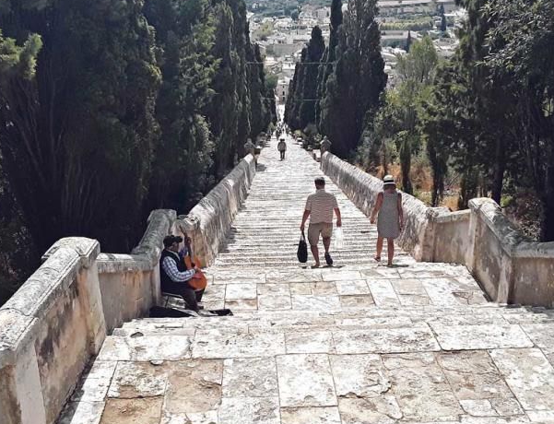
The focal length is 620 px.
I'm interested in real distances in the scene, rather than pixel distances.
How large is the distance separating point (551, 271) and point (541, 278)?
18 centimetres

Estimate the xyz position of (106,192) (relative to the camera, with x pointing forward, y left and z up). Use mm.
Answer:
(9754, 2673, 307)

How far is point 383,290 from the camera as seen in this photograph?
7.99m

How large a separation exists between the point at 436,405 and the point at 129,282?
3.44m

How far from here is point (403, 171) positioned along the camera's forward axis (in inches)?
838

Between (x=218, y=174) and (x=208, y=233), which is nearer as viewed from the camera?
(x=208, y=233)

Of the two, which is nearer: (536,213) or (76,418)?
(76,418)

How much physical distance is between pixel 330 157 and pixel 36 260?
18529 mm

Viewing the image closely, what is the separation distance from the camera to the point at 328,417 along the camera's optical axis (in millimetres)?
4282

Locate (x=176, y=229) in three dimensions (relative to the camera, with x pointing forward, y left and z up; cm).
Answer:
(886, 143, -25)

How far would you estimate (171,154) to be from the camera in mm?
11206

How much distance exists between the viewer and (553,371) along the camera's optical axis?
4.75 meters

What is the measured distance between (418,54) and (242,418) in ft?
116

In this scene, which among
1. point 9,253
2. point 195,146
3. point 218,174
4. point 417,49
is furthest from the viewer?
point 417,49

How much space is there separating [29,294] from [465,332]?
3.62m

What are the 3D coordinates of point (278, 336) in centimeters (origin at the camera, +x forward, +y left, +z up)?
(550, -2, -111)

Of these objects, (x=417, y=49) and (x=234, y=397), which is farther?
(x=417, y=49)

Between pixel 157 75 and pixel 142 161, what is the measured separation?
134 centimetres

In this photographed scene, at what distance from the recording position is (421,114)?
16.7 meters

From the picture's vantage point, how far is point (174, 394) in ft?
15.2

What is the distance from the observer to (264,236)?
44.2ft

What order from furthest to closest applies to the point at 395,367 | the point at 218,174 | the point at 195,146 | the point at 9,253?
the point at 218,174
the point at 195,146
the point at 9,253
the point at 395,367

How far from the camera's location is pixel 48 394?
162 inches
